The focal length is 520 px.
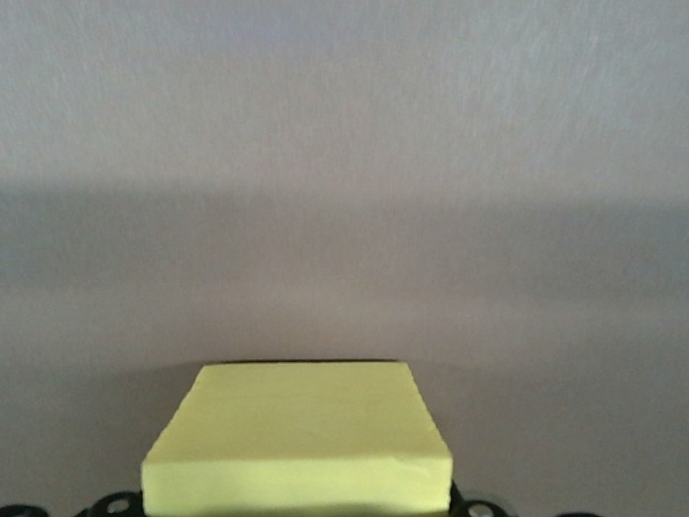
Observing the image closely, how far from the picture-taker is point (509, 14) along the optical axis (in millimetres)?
143

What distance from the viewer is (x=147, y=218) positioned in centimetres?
15.1

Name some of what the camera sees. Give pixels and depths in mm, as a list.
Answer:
- yellow block (295, 451): 103 mm

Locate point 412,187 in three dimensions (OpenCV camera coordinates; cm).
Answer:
(2.0, -2.0, 15.2)

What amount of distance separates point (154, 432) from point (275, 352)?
0.160 ft

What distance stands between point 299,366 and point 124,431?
6.3 cm

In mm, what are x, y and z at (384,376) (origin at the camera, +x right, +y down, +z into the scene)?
(11, 34, 148)

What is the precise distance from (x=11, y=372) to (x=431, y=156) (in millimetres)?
144

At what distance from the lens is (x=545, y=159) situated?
15.2cm

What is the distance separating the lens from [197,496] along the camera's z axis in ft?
0.33

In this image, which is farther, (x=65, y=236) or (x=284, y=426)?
(x=65, y=236)

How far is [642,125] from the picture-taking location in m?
0.15

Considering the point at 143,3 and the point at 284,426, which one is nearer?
the point at 284,426

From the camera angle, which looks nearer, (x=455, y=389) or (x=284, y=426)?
(x=284, y=426)

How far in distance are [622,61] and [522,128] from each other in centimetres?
3.2

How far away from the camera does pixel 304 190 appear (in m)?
0.15

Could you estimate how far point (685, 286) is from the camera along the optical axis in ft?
0.53

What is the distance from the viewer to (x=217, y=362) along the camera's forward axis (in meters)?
0.16
